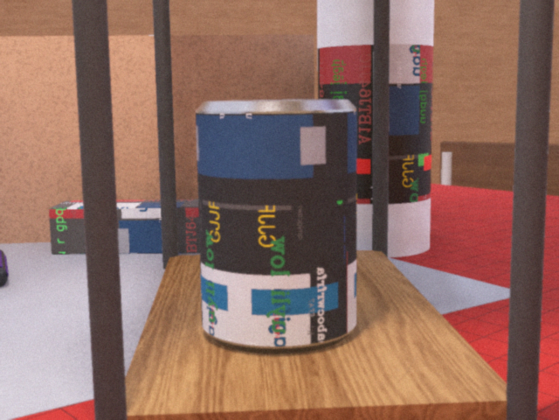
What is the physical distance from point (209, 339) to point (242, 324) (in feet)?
0.10

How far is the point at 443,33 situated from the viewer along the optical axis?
354.9 centimetres

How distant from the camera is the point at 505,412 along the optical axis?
0.28 metres

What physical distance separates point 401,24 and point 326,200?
25.6 centimetres

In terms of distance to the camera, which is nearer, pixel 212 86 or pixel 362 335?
pixel 362 335

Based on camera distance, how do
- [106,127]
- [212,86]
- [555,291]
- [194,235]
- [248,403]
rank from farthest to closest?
1. [212,86]
2. [194,235]
3. [555,291]
4. [248,403]
5. [106,127]

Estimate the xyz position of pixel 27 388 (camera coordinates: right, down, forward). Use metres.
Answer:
(-0.107, 0.076, 0.319)

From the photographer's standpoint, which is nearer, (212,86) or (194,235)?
(194,235)

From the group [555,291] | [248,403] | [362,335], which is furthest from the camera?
[555,291]

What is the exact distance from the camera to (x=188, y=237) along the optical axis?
1.904 ft

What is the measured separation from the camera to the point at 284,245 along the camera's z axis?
12.55 inches

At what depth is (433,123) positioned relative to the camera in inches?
141.95

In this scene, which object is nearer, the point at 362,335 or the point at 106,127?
the point at 106,127

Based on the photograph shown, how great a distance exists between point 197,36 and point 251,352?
36.0 cm

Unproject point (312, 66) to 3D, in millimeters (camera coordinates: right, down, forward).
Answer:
(28, -122, 636)

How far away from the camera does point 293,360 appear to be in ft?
1.06

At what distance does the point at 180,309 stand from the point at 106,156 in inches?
6.56

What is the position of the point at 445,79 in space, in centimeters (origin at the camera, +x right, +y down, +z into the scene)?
(79.5, -62.4, 358.5)

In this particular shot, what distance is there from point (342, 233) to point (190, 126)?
0.33 m

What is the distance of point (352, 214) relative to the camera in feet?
1.11

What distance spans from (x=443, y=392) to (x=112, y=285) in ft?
0.43

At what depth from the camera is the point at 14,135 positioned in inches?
24.36

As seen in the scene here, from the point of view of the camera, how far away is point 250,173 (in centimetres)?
31.6
